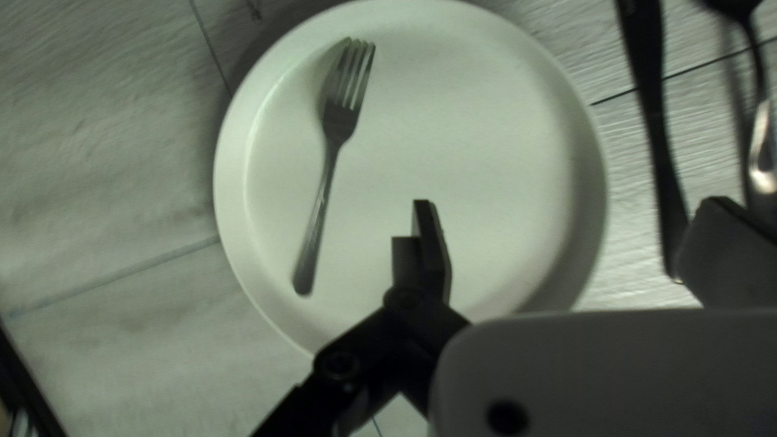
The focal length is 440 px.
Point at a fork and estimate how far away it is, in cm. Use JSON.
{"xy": [328, 170], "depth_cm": 30.0}
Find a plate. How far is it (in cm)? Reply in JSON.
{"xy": [485, 130], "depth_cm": 27.8}
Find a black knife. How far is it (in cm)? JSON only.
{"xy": [651, 122], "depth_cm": 26.1}
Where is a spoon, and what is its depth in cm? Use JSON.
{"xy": [762, 107], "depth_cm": 24.8}
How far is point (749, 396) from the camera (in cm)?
6.9
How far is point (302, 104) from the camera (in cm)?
29.2
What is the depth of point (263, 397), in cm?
36.3
